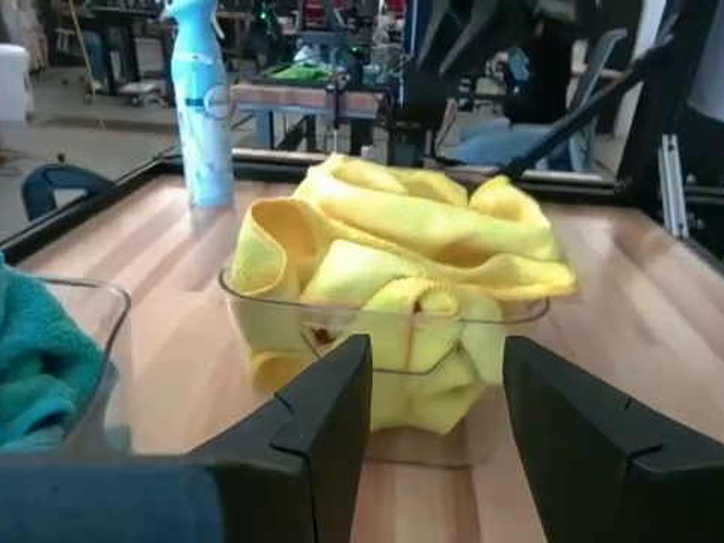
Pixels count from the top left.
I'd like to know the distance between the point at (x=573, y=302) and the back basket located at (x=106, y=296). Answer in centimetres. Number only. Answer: 38.4
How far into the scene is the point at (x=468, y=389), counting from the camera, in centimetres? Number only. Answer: 24.4
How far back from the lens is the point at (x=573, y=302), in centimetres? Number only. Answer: 44.8
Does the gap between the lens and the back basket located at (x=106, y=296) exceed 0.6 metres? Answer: No.
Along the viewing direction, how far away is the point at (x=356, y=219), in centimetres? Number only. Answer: 25.8
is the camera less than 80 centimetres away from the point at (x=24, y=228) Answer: Yes.
